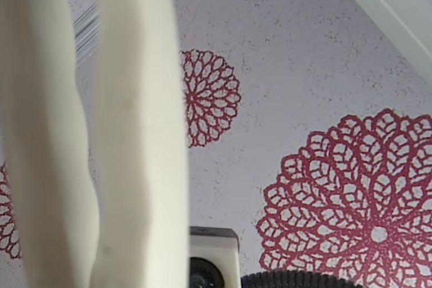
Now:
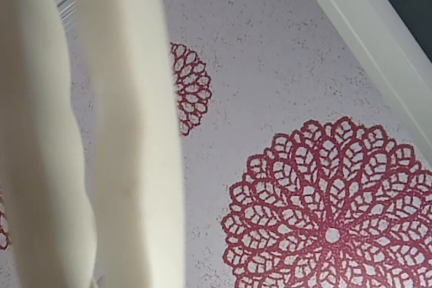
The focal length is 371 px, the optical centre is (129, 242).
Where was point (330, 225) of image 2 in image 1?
[375, 224]
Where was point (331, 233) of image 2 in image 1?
[377, 232]
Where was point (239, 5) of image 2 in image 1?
[265, 6]
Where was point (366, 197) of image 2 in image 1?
[415, 192]
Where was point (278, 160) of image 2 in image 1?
[314, 159]
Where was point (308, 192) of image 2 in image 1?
[349, 190]
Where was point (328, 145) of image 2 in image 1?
[368, 140]
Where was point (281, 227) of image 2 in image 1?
[321, 227]
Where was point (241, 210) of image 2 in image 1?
[277, 212]
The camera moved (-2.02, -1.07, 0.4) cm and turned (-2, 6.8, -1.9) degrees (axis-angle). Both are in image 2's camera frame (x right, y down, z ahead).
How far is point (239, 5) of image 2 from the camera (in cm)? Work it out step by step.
Match in image 1: (265, 6)
Lens distortion: small, but non-square pixels can throw off triangulation
Estimated depth ≈ 66.4 cm
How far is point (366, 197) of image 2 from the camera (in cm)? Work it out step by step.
Match in image 1: (415, 192)
Lens distortion: small
With the camera's turn undone = (415, 192) rotated by (2, -6.8, 1.9) degrees = (353, 191)
Disparity in x = 353 − 366 = -13 px
Pixels from centre = 353 − 129 = 224 px
Depth = (focal length × move right − pixels from centre × move ahead) / disparity = (371 × (-2.02) − 224 × 0.4) / (-13) = (-749.42 − 89.6) / (-13) = -839.02 / (-13) = 64.5 cm
